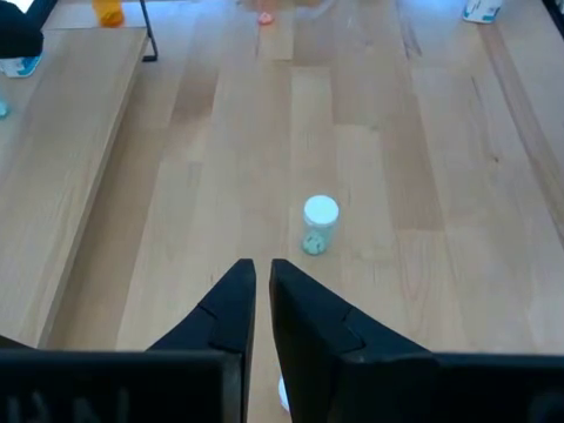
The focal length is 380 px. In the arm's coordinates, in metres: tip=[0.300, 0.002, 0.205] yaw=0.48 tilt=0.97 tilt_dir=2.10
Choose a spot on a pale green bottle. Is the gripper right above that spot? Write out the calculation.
Pale green bottle: pixel (320, 223)
Spot straight below the gripper: (260, 405)
Offset right in the picture ≈ 0.052 m
Offset up in the picture ≈ 0.116 m
Picture right, in the arm's axes = (cos(yaw), sin(yaw)) = (cos(0.48), sin(0.48)) = (0.887, 0.462)
Picture up, in the arm's axes = (-sin(yaw), cos(yaw)) = (-0.462, 0.887)
Move = offset right * picture right + offset up * picture up = 0.052 * (0.887, 0.462) + 0.116 * (-0.462, 0.887) = (-0.007, 0.127) m
Goal = tip + move = (0.300, 0.002) + (-0.007, 0.127) = (0.293, 0.129) m
Distance to move = sqrt((-0.007)^2 + 0.127^2) = 0.127 m
Lined up (within 0.02 m)? 0.127 >= 0.02, so no
